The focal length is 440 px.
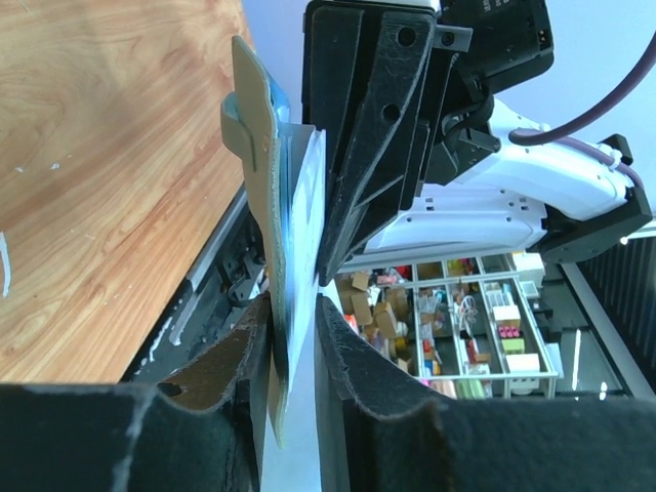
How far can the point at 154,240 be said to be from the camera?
349mm

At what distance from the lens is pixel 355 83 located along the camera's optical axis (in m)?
0.202

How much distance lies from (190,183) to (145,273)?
12.0cm

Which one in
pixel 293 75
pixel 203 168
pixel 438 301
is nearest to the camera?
pixel 203 168

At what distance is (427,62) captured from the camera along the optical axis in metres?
0.200

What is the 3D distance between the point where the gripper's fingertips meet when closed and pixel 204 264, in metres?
0.300

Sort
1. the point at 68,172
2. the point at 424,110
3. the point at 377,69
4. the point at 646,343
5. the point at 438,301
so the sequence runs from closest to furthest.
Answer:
the point at 377,69 → the point at 424,110 → the point at 68,172 → the point at 646,343 → the point at 438,301

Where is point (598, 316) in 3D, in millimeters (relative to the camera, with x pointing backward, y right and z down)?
(-4769, 2802, 733)

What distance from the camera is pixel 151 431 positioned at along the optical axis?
31mm

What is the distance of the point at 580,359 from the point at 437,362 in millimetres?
1419

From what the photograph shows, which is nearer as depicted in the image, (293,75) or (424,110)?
(424,110)

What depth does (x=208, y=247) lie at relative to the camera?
44.3 centimetres

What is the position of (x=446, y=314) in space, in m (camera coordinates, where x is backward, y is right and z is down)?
(-5.093, 1.324, 0.771)

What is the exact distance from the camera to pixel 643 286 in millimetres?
4282

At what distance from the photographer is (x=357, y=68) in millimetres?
201

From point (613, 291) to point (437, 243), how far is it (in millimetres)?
5015

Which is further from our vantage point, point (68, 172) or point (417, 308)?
point (417, 308)

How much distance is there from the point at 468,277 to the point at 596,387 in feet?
5.265

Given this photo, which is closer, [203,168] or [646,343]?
[203,168]

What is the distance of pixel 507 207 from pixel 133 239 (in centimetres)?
38.0

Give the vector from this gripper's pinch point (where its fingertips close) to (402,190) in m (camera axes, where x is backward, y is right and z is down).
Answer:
(-0.091, 0.051, -0.049)

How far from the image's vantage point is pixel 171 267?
0.369m

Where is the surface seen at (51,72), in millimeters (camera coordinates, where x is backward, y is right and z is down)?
(-266, -174, -109)

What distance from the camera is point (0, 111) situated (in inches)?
8.90

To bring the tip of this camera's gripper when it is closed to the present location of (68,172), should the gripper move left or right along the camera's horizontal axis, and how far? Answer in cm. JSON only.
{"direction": "left", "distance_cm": 15.3}

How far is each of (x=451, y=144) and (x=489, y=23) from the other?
0.307 feet

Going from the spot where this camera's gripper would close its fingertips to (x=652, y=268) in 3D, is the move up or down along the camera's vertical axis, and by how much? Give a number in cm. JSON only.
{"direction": "down", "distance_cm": 18.0}
